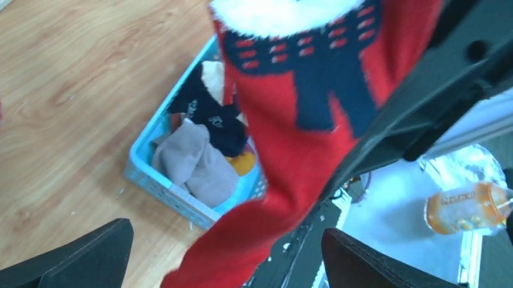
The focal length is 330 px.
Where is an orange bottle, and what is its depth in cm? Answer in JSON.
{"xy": [473, 207], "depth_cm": 72.4}
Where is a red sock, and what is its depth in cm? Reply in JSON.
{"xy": [310, 107], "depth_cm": 10.7}
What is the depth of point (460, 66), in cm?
12.6
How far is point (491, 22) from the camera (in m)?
0.12
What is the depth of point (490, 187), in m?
0.72
